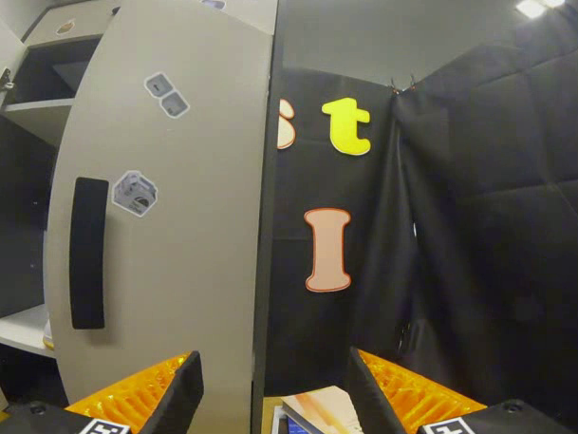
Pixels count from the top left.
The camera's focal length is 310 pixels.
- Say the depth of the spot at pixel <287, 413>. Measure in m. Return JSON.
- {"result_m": 0.609}
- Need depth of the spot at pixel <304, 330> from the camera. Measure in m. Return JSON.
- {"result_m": 0.975}
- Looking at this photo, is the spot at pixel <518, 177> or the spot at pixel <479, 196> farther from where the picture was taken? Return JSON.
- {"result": "spot at pixel <479, 196>"}
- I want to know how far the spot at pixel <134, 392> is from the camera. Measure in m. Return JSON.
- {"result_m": 0.091}
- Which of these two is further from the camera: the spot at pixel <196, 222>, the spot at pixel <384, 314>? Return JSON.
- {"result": "spot at pixel <384, 314>"}
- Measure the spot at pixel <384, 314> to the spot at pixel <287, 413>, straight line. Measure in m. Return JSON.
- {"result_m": 0.568}
